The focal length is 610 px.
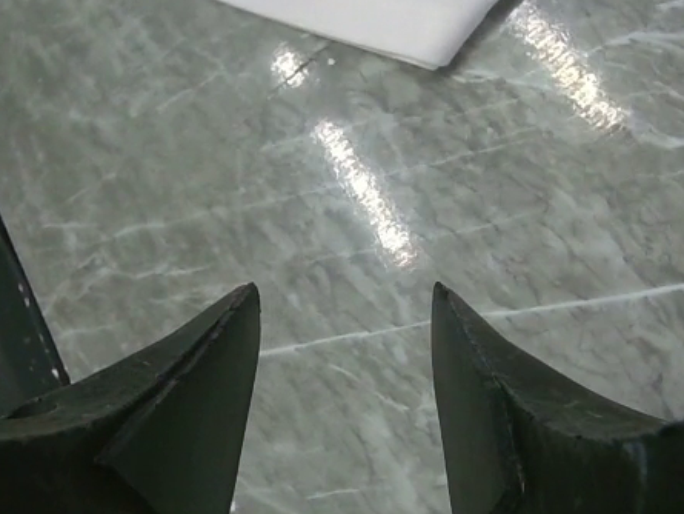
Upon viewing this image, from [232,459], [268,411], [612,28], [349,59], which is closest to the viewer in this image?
[232,459]

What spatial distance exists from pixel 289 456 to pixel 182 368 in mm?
243

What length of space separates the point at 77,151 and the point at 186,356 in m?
0.332

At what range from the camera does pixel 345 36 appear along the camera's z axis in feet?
0.986

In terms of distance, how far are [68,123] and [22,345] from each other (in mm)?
150

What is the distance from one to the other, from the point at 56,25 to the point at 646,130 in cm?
36.4

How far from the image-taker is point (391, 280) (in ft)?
0.967

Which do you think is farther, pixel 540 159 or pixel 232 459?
pixel 540 159

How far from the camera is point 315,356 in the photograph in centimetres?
31.4

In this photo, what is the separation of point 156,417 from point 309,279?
235 mm

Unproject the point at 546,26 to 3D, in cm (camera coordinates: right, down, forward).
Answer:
(9.1, -10.2, 26.0)

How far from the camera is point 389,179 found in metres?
0.294

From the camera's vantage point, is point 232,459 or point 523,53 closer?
point 232,459

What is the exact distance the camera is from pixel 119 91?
372mm

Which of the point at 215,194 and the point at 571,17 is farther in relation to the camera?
the point at 215,194

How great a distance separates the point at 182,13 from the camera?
349 millimetres

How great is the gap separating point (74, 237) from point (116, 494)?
354 millimetres

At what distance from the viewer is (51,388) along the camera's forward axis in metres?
0.399

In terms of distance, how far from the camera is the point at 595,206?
253 millimetres

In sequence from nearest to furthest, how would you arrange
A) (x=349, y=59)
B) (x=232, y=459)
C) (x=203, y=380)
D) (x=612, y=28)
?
1. (x=203, y=380)
2. (x=232, y=459)
3. (x=612, y=28)
4. (x=349, y=59)

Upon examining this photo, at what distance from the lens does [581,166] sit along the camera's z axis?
25.5cm

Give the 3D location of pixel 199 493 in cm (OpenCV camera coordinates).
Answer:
(-2.3, 3.8, 10.0)

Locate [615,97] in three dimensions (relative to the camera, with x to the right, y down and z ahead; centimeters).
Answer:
(11.6, -6.8, 24.9)
